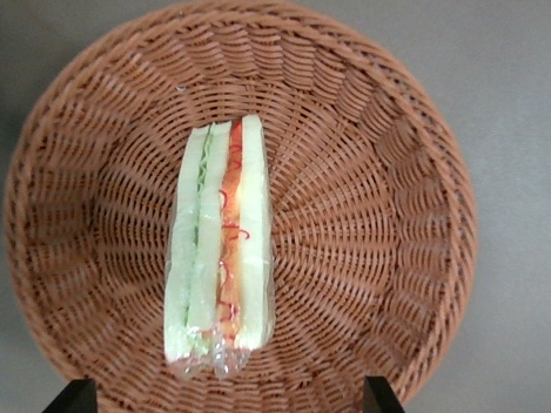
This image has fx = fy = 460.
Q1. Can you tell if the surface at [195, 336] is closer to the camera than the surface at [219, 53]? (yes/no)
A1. Yes

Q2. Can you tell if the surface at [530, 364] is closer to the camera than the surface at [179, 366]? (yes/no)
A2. No

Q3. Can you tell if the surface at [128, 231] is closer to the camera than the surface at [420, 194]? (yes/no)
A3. No

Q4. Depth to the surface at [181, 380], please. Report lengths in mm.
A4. 341 millimeters

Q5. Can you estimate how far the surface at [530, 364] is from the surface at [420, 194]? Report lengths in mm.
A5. 168 millimeters

